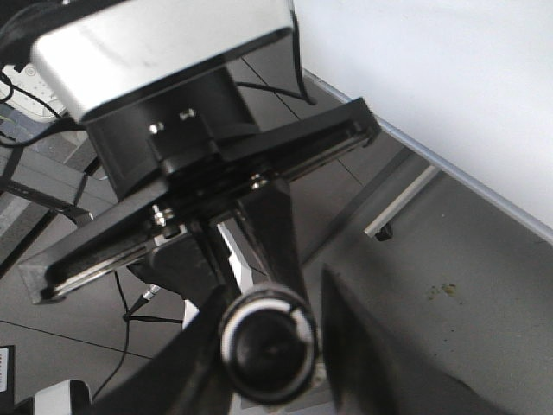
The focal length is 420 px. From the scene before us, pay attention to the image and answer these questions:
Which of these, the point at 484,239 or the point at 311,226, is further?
the point at 311,226

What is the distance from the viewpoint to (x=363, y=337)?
0.082 m

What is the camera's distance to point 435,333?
1.071m

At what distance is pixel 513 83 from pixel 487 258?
0.798 m

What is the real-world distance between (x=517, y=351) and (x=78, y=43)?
3.574ft

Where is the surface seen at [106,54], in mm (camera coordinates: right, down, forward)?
(-43, -37, 112)

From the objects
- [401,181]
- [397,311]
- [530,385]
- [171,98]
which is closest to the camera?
[171,98]

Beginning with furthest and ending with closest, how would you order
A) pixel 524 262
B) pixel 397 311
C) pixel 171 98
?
pixel 397 311, pixel 524 262, pixel 171 98

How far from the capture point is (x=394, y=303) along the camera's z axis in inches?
46.06

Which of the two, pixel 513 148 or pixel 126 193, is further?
pixel 513 148

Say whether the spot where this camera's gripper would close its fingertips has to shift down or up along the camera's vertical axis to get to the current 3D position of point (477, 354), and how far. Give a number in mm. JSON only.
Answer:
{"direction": "down", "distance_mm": 330}

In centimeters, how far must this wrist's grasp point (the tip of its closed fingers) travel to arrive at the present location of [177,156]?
6.7

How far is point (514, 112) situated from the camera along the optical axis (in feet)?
1.329

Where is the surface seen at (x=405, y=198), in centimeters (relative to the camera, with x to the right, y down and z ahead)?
(38.3, 0.3, 123.7)

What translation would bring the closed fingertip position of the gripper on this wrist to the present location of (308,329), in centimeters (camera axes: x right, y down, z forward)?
(0.4, -0.5, -2.8)

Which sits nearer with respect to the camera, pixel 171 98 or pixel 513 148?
pixel 171 98

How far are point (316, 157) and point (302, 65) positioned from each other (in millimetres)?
619

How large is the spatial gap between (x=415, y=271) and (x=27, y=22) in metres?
1.173

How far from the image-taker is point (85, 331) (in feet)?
3.466

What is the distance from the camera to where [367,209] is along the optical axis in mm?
1324

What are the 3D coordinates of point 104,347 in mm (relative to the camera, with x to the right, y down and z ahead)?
(-439, 389, 1110)

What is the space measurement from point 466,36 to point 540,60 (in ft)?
0.268

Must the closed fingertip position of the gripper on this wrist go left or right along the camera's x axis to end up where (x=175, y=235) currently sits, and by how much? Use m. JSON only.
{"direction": "left", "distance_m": 0.041}

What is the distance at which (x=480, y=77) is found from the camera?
1.392ft

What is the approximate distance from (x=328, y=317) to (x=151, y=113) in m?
0.100

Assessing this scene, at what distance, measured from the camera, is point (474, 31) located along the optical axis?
0.408m

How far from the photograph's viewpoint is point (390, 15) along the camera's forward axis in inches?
20.00
